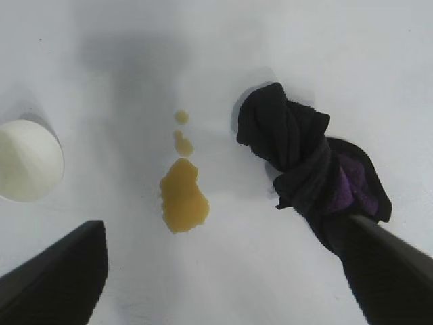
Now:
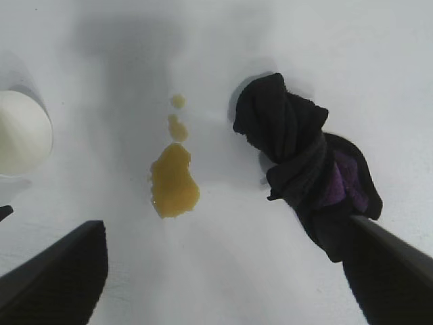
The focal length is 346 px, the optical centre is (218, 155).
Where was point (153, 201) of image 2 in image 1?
[164, 217]
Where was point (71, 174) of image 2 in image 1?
[83, 196]
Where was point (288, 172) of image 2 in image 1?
[294, 180]
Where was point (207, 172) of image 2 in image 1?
[215, 185]
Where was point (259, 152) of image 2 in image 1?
[264, 161]
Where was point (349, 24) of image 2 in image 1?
[344, 28]
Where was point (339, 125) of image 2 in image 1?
[342, 129]
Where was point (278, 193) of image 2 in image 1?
[286, 202]
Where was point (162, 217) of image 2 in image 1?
[173, 233]
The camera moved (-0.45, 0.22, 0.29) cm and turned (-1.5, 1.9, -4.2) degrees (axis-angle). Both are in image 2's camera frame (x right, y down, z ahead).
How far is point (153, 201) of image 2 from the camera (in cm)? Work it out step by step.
Match in image 1: (164, 217)
Lens distortion: small
Without the rotation = (164, 217) rotated by (1.5, -1.9, 4.2) degrees = (148, 203)
Shift in x = 148 − 153 = -5 px, too small to triangulate
Estimated depth ≈ 27.7 cm
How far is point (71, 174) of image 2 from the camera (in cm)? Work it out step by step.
Match in image 1: (83, 196)
Lens distortion: small
Without the rotation = (83, 196) rotated by (1.5, -1.9, 4.2) degrees = (68, 177)
Shift in x = 68 − 71 = -3 px, too small to triangulate
Estimated depth ≈ 29.5 cm
